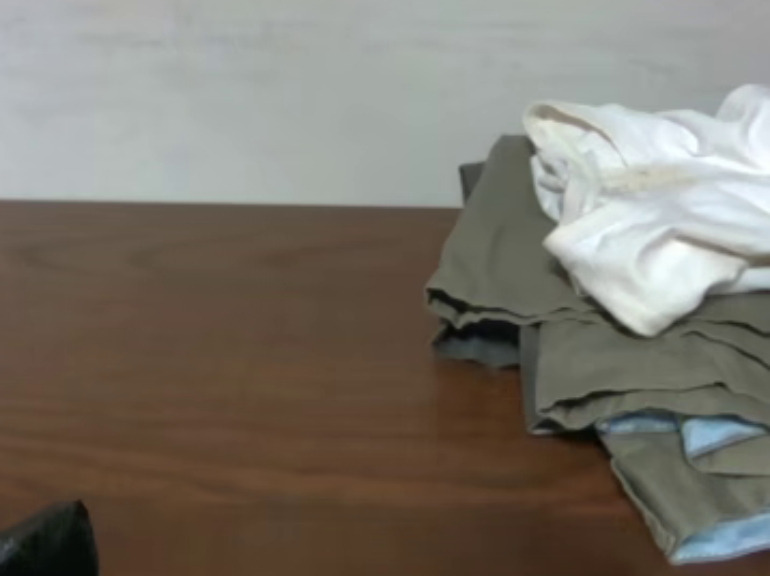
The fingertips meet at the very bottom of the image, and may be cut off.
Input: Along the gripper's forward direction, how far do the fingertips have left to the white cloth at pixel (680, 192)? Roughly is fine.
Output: Roughly 29 cm ahead of the tips.
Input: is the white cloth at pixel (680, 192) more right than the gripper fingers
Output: yes
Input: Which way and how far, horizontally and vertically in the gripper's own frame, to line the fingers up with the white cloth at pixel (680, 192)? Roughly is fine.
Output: You'd move 13 cm right and 3 cm down.
